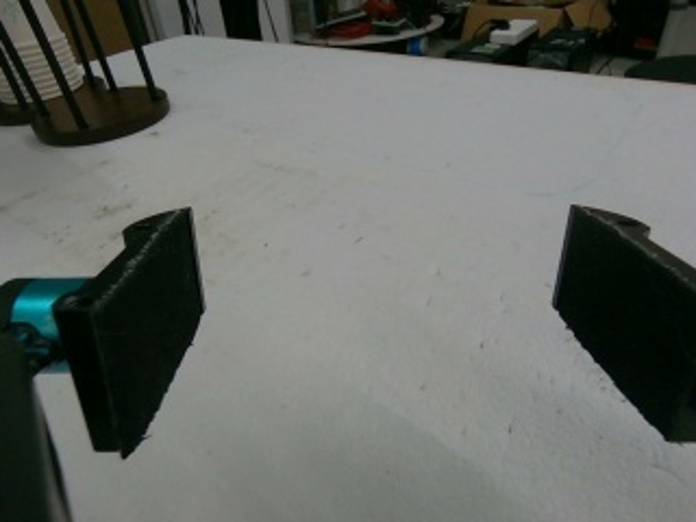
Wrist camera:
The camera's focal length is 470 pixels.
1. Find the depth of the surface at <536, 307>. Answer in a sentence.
The surface at <536, 307> sits about 17.9 cm away.
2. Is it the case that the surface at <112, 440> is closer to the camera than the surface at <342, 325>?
Yes.
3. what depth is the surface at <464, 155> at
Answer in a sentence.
Its depth is about 28.3 cm.
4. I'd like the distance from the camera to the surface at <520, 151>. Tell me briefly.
Looks like 28.2 cm.
